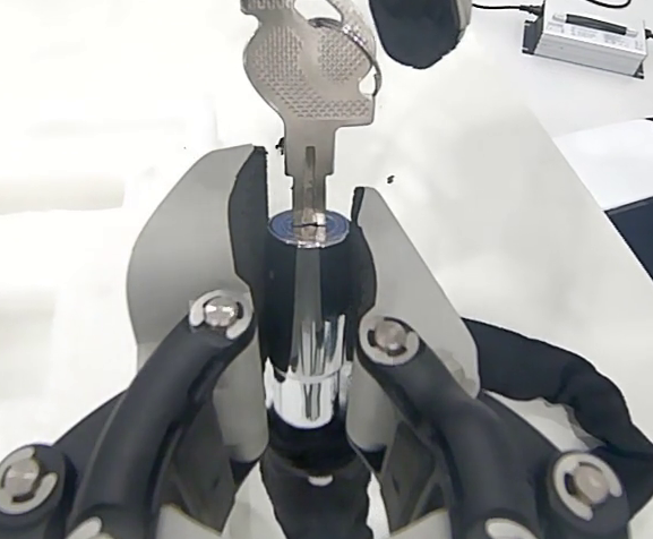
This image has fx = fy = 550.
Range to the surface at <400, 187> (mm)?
Roughly 343 millimeters from the viewpoint.
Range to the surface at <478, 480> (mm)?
Roughly 69 millimeters from the viewpoint.
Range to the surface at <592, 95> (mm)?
Roughly 1259 millimeters from the viewpoint.
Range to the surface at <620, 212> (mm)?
Roughly 638 millimeters from the viewpoint.
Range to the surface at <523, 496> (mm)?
Roughly 69 millimeters from the viewpoint.
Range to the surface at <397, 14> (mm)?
Roughly 138 millimeters from the viewpoint.
